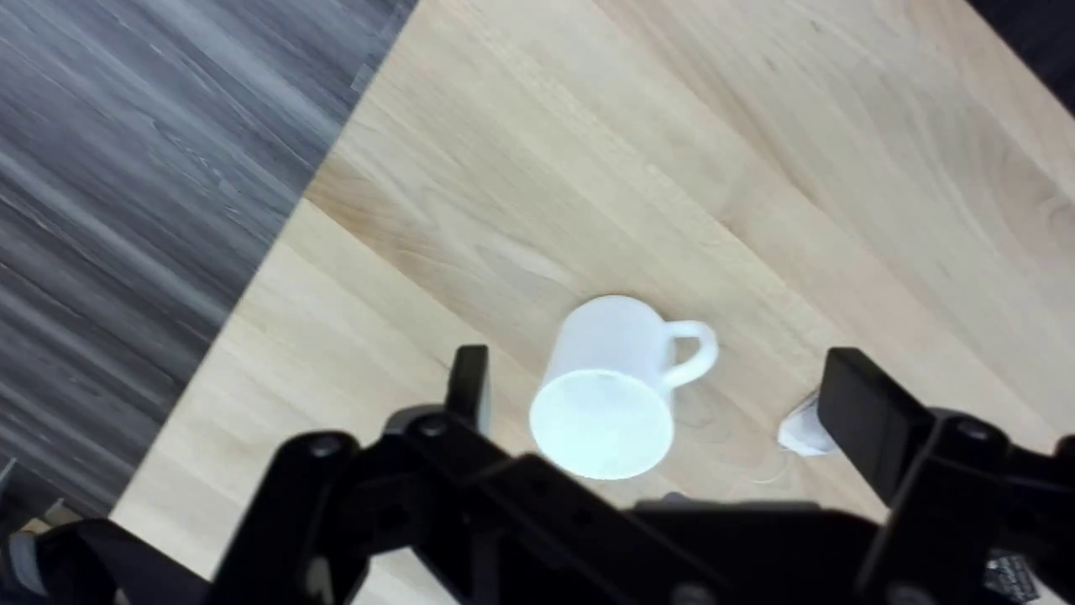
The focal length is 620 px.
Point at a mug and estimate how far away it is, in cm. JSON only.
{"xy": [602, 427], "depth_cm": 34.6}
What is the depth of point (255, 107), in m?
1.38
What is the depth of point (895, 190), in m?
0.33
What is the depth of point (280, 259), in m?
0.44
